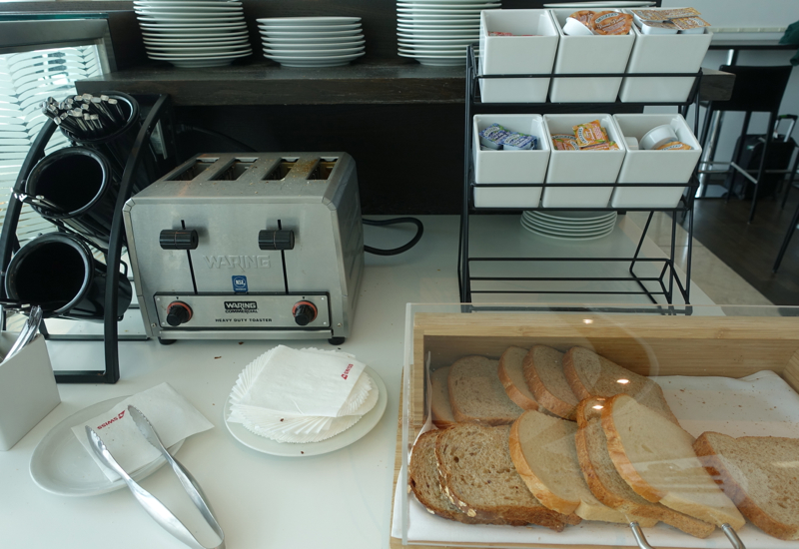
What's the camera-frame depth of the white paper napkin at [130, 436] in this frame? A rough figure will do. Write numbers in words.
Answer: Sixty-eight centimetres
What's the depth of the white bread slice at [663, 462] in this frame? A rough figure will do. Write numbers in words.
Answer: Fifty-two centimetres
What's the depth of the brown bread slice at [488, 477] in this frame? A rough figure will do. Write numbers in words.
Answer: Fifty-seven centimetres
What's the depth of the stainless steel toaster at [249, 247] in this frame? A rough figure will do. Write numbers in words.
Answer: Seventy-eight centimetres
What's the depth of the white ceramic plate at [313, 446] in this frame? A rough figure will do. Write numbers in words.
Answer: Sixty-six centimetres
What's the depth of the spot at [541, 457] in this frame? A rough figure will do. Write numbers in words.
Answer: Fifty-six centimetres
